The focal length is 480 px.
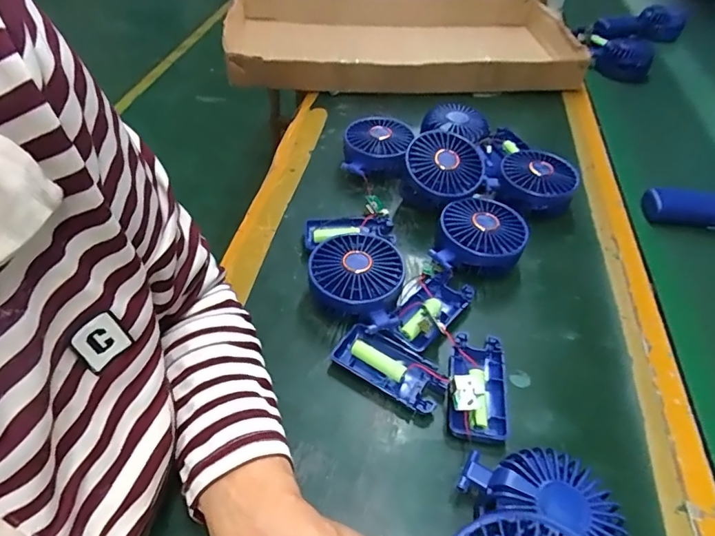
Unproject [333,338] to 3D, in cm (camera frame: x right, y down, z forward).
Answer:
(-2.1, 6.4, 43.6)

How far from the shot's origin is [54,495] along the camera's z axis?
0.207 meters

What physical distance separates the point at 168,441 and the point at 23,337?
0.108 meters

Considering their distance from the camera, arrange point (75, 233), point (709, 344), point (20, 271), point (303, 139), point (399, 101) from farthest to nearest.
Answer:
point (399, 101), point (303, 139), point (709, 344), point (75, 233), point (20, 271)

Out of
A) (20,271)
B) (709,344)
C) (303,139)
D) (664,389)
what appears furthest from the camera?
(303,139)

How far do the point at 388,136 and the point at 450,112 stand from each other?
100mm

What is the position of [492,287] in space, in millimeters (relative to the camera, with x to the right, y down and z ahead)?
(134, 20, 481)

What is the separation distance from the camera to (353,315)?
424 millimetres

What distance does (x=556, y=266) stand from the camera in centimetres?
50.7

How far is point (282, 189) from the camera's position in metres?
0.578

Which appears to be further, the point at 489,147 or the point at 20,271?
the point at 489,147

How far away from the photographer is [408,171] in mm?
520

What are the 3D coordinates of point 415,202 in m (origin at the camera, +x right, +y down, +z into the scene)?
(0.067, -0.076, 0.556)

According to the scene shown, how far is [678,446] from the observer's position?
1.212 feet

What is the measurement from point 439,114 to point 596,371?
0.372m

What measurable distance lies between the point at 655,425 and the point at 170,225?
39.3cm

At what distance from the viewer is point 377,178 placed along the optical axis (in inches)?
23.19

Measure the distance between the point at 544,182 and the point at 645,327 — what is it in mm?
191

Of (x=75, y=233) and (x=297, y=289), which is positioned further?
(x=297, y=289)

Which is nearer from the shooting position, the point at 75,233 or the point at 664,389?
the point at 75,233

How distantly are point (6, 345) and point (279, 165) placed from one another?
1.478 feet

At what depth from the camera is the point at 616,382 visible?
0.406 m

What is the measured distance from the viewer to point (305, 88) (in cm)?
72.2
